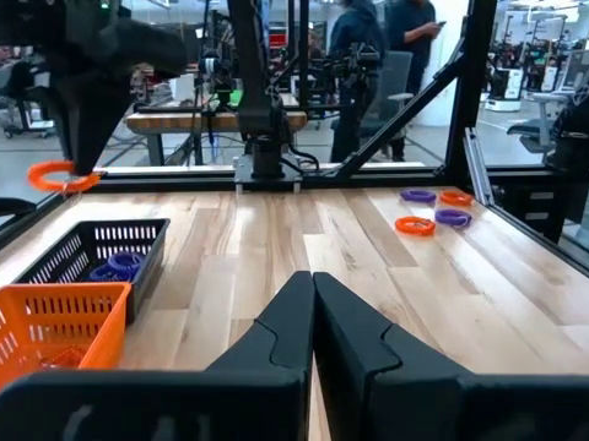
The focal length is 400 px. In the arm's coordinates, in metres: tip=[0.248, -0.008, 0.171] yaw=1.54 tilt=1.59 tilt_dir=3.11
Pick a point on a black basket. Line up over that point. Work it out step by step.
Black basket: pixel (97, 239)
Going straight down, the gripper lands: below the picture
Offset right in the picture ≈ -0.241 m
Offset up in the picture ≈ 0.356 m
Picture right, in the arm's axes = (cos(yaw), sin(yaw)) = (cos(1.54), sin(1.54)) = (0.031, 1.000)
Picture up, in the arm's axes = (-sin(yaw), cos(yaw)) = (-1.000, 0.031)
Move = offset right · picture right + offset up · picture up = -0.241 · (0.031, 1.000) + 0.356 · (-1.000, 0.031) = (-0.363, -0.230) m
Target = tip + move = (0.248, -0.008) + (-0.363, -0.230) = (-0.115, -0.238) m
Length of the move = √((-0.363)² + (-0.230)²) = 0.430 m
Lined up before moving (within 0.02 m)? 0.430 ≥ 0.02, so no
